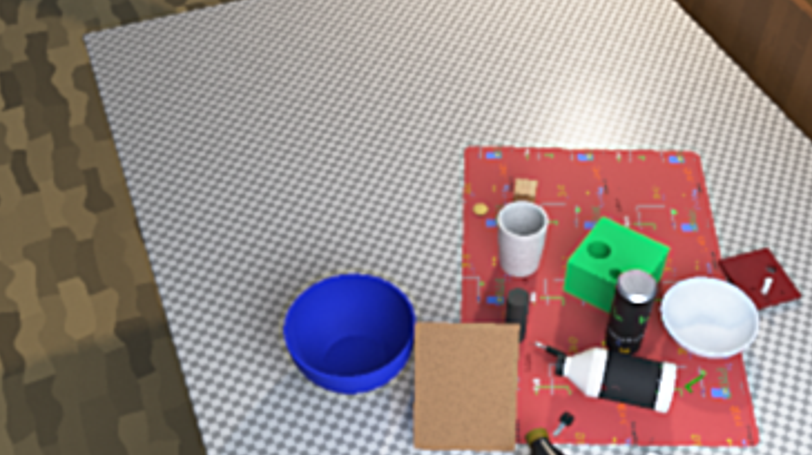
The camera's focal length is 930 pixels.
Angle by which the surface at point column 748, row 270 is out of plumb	90°
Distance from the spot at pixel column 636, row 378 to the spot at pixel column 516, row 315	0.182 meters
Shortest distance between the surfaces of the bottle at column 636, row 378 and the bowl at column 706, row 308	0.039 meters
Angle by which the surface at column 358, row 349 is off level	0°
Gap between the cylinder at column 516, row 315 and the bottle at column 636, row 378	0.064 meters
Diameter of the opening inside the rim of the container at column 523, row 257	0.065 meters
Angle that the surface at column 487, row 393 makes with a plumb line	40°
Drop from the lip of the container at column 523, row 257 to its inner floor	0.090 meters
